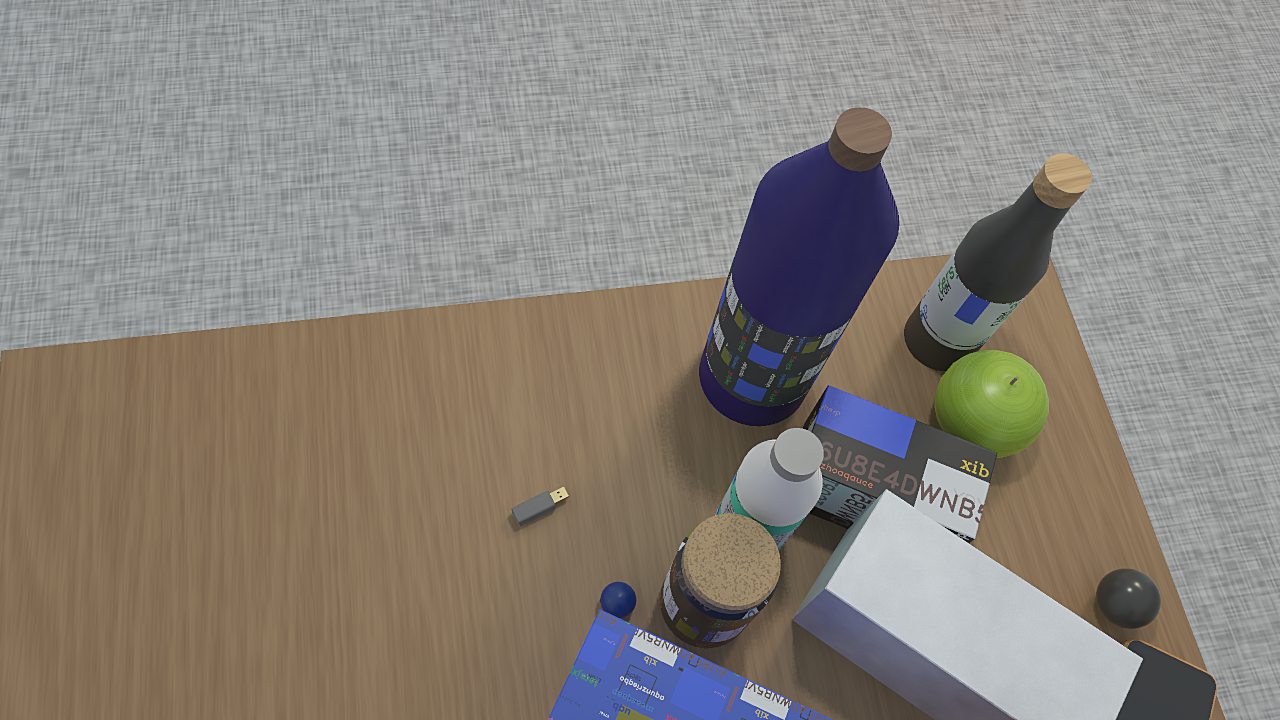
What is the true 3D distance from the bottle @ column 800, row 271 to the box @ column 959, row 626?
Around 9.9 inches.
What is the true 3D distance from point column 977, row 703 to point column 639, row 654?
Around 9.9 inches.
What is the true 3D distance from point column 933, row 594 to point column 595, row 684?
Around 9.9 inches.
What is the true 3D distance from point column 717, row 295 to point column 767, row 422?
Around 4.7 inches.
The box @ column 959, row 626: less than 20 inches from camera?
no
